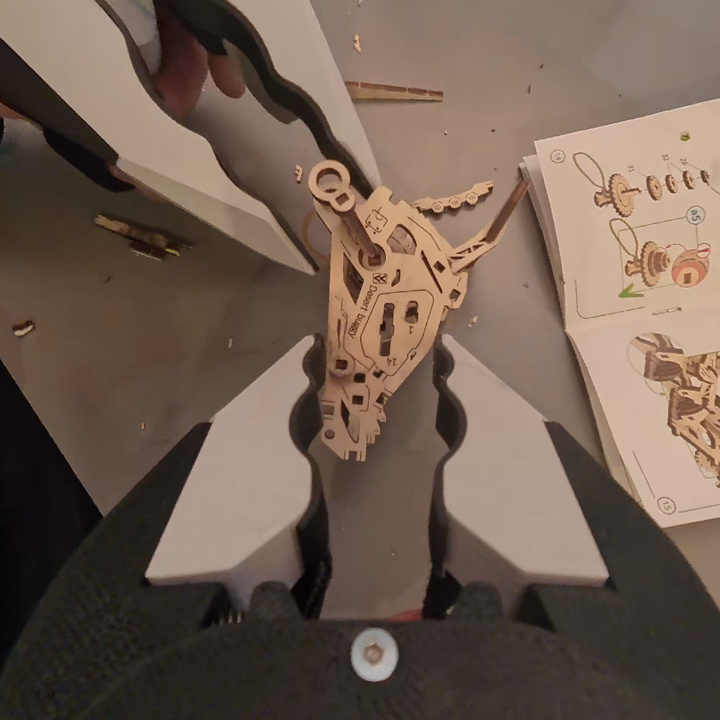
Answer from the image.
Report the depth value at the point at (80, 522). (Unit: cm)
I'd estimate 19.0 centimeters.
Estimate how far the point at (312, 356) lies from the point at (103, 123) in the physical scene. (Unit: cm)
roughly 8.6 centimeters
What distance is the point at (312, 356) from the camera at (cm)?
It's 12.0 centimeters away.
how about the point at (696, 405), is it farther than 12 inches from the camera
no
